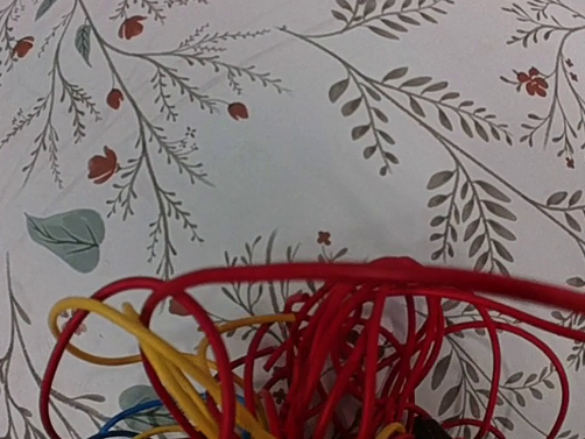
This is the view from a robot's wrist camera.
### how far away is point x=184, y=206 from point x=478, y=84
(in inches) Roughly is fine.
4 inches

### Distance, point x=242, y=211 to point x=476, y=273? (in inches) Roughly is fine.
3 inches

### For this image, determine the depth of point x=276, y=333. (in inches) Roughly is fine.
4 inches

